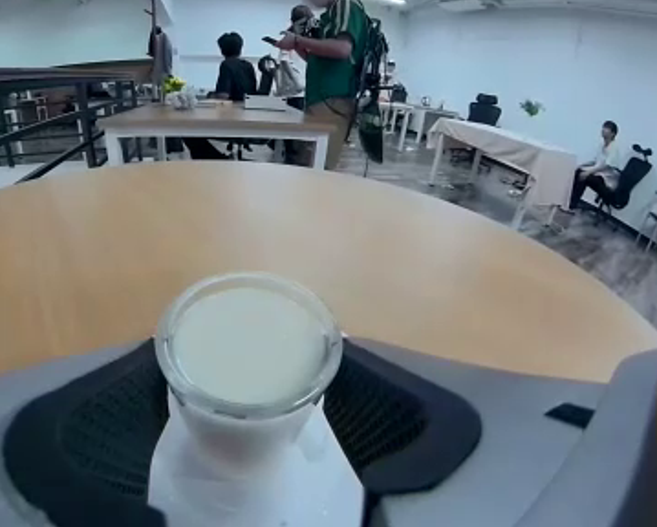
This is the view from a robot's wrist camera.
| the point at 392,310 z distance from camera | 23.2 centimeters |
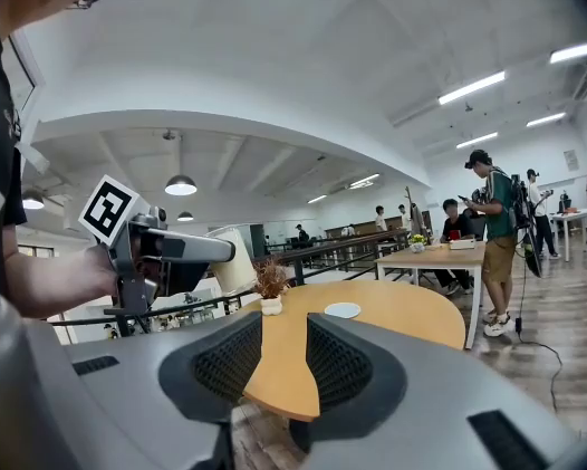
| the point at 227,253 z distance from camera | 17.9 centimeters |
